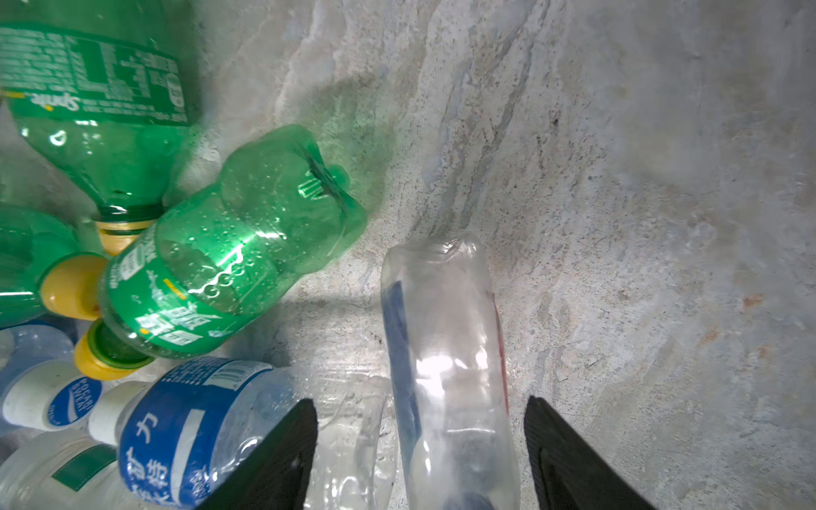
Query: If a person described the yellow cap at column 117, row 232 as being to the left of the green bottle at column 262, row 229 here, did they get it right?
Result: yes
Query: Suppose the right side of the image were blacked out. Would the green bottle at column 262, row 229 be hidden?
Result: no
Query: Turned upside down by a half turn, would the image show the yellow cap at column 117, row 232 in its left half?
Result: no
